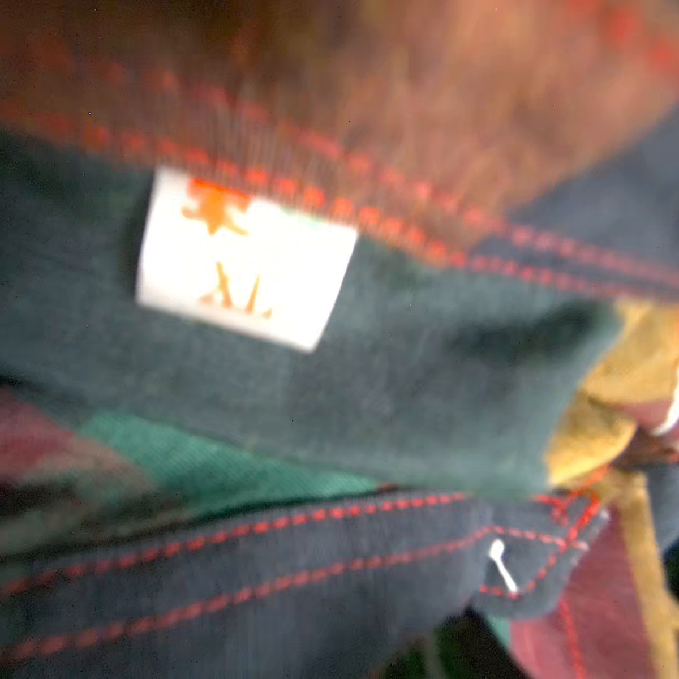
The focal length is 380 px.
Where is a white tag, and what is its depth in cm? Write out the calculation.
Pixel: (243, 265)
Endpoints: (145, 233), (337, 294)
Apparent span = √((337 - 145)² + (294 - 233)²) = 201 px
True span ≈ 3.0 cm
Depth = focal length × true span / apparent span = 380 × 3.0 / 201 = 5.7 cm
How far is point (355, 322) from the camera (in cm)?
6.3
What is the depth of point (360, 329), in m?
0.063
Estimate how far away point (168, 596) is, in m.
0.058
